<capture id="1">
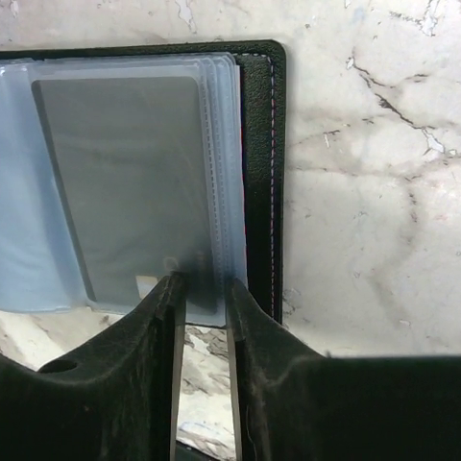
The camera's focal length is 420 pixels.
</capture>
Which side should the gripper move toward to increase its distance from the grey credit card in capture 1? Right
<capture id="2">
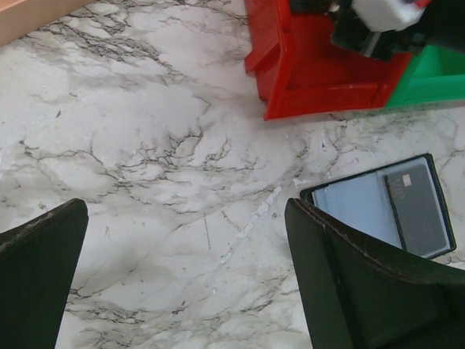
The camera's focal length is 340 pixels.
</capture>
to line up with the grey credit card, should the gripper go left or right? Right
